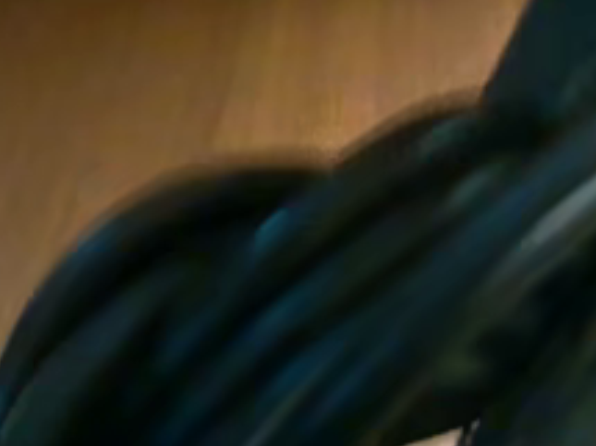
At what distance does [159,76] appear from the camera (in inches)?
26.24

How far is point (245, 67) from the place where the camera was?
0.67m

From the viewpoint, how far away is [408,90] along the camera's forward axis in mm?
643

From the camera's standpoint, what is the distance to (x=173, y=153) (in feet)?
2.00

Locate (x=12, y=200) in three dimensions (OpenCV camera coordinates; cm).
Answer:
(-19.1, -1.4, 58.6)

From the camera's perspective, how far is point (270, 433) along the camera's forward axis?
0.09 meters

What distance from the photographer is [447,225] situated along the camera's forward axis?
0.09 m

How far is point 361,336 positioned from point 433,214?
14mm

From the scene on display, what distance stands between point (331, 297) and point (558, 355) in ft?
0.08

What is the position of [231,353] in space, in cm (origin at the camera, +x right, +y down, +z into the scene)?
(-0.7, 1.3, 9.1)

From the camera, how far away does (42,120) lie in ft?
2.10

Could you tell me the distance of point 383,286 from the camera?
94 mm

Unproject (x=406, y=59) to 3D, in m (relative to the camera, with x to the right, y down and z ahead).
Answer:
(0.073, -0.117, 0.663)

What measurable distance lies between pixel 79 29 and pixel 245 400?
668 mm

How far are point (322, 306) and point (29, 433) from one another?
32 millimetres

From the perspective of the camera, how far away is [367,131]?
0.62 m
